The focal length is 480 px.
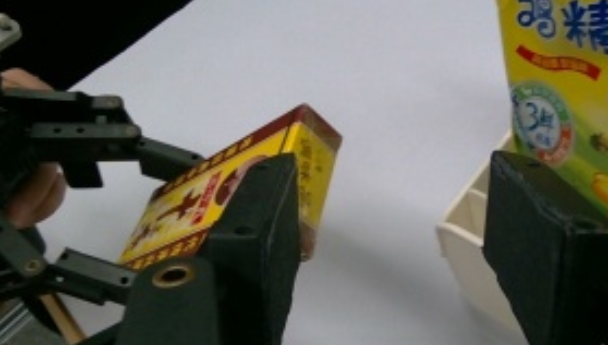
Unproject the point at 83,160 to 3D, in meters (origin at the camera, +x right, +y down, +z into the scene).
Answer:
(-0.112, -0.006, 0.257)

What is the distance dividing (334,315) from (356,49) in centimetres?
26.8

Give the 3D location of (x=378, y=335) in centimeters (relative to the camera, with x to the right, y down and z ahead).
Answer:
(4.2, 9.1, 26.5)

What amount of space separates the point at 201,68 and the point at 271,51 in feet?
0.27

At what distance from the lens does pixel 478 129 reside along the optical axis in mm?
331

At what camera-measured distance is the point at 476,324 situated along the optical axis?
0.808 feet

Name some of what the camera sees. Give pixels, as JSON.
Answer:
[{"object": "white tray", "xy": [458, 221]}]

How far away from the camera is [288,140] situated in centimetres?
18.6

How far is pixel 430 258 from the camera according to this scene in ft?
0.92

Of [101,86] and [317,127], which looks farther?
[101,86]

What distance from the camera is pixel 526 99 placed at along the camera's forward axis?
8.15 inches

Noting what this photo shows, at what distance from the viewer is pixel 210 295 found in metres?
0.07

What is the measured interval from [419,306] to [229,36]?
16.07 inches

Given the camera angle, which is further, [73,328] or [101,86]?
[101,86]

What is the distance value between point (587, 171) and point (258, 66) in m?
0.37

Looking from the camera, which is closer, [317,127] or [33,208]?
[317,127]

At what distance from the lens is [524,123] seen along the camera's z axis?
217 millimetres

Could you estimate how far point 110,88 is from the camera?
57.7cm
